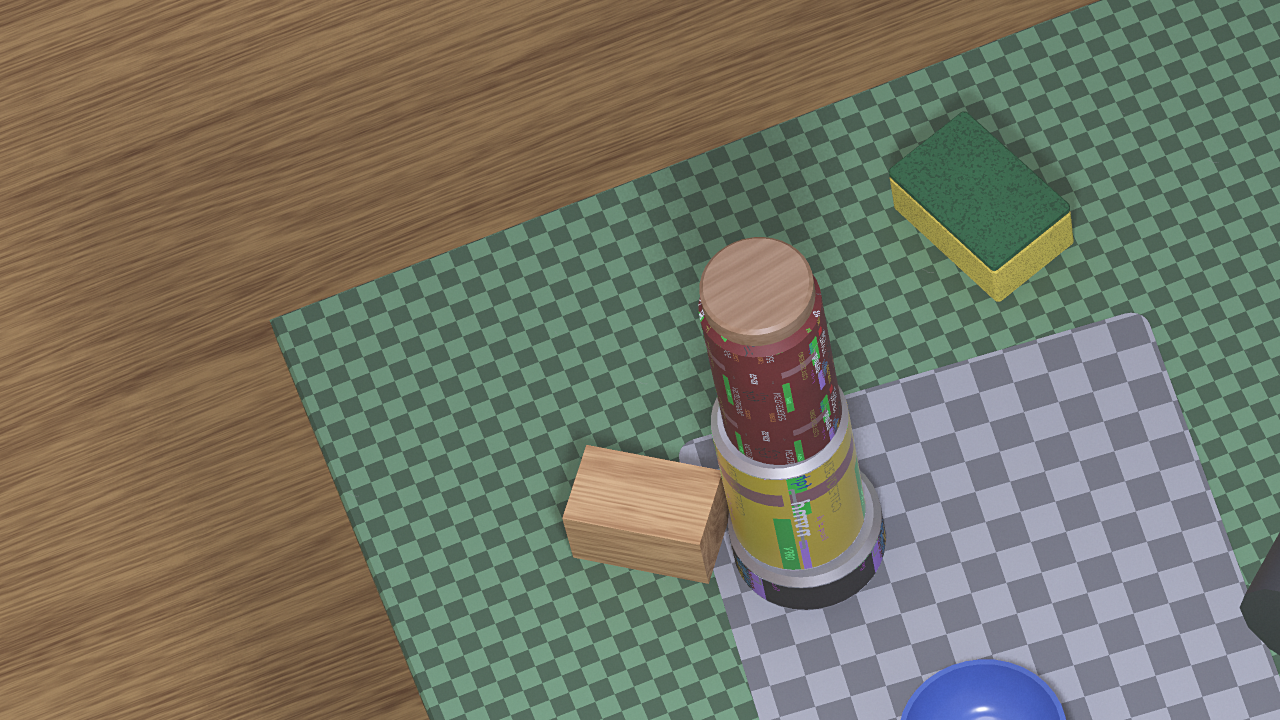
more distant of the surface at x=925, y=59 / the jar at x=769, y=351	surface at x=925, y=59
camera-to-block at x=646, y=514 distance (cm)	310
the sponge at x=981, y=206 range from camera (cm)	318
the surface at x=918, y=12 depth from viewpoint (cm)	405
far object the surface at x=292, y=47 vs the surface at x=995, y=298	surface at x=292, y=47
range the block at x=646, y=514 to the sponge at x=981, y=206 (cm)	27
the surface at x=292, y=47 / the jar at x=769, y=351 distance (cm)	128
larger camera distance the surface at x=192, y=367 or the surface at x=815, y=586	surface at x=192, y=367
